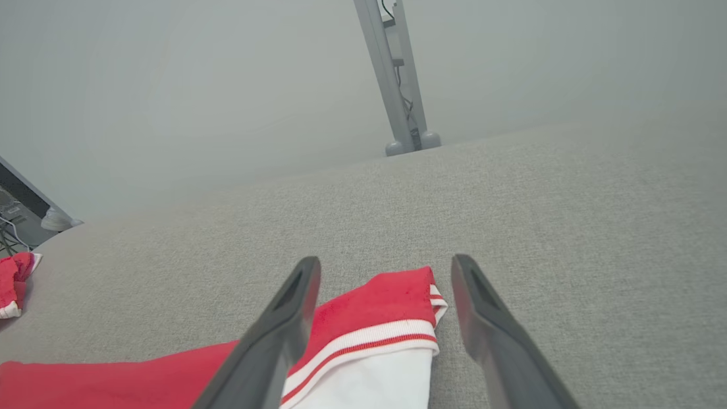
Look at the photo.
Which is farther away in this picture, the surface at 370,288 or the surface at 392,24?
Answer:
the surface at 392,24
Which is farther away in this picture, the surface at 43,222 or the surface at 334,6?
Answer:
the surface at 43,222
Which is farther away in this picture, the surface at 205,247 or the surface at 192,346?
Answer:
the surface at 205,247
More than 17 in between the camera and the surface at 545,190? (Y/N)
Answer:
N
